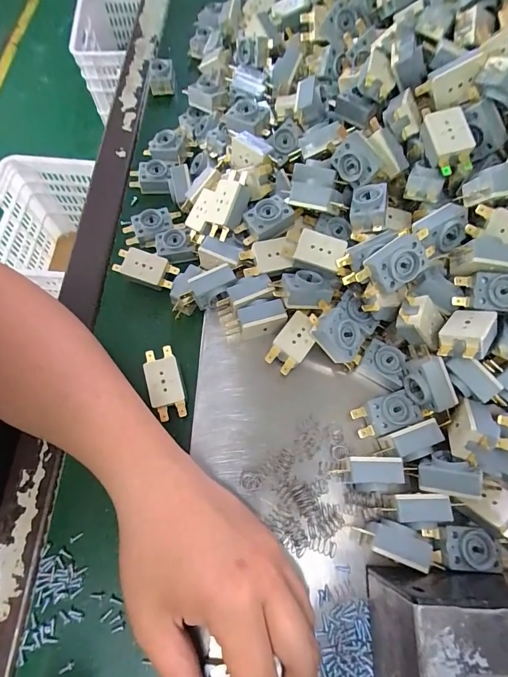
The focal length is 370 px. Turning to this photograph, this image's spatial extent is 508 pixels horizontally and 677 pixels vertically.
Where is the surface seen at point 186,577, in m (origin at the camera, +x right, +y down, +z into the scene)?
(-0.033, 0.119, 0.178)

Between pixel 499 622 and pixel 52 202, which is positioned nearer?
pixel 499 622

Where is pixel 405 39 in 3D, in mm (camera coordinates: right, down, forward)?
(123, -242, 303)

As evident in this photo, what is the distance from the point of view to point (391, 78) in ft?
1.012

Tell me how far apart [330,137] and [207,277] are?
160 millimetres

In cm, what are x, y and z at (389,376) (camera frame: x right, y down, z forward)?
(10.5, 3.0, 28.3)

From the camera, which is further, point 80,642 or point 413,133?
point 413,133

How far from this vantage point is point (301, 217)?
31.9cm

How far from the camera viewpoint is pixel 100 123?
152.1 centimetres

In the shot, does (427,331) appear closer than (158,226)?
Yes

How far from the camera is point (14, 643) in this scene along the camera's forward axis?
24.1 centimetres

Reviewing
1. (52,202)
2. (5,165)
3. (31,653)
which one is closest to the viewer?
(31,653)

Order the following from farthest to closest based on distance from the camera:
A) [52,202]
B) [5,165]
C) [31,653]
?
1. [52,202]
2. [5,165]
3. [31,653]

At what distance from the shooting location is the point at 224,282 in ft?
0.976

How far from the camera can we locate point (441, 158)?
0.897 feet

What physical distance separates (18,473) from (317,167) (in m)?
0.343

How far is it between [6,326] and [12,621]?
20.1 centimetres

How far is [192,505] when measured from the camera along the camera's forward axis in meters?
0.209

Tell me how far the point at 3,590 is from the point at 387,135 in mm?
447

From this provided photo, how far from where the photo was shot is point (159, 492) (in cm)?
20.9

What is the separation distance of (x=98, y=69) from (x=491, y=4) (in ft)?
4.380

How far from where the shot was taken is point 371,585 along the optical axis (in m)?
0.239
